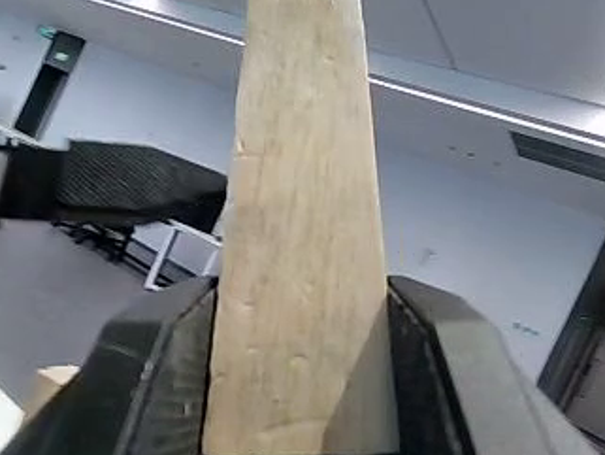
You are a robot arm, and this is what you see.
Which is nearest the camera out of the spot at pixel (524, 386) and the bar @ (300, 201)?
the spot at pixel (524, 386)

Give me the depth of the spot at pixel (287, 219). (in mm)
101 millimeters

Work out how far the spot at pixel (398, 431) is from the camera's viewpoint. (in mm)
80 millimeters

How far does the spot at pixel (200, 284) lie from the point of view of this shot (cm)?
9.3 centimeters

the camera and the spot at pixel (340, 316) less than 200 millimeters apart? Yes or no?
yes

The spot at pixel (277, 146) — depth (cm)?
11.1 centimeters

